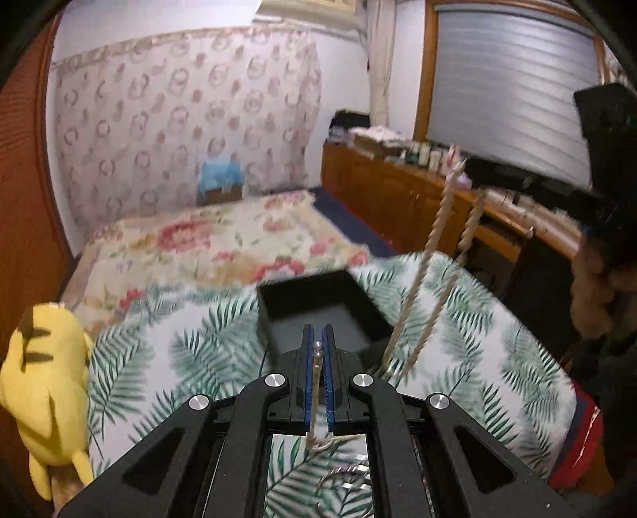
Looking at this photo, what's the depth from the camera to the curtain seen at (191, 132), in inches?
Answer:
58.5
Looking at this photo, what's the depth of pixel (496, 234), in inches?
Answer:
40.7
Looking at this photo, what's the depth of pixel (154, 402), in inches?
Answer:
8.0
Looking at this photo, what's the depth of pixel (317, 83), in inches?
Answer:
66.6
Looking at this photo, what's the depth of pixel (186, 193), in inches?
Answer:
68.2
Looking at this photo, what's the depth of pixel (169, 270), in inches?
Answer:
31.5
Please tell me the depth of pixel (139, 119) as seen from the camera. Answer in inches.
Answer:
46.4
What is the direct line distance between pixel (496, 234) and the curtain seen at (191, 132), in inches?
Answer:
85.0
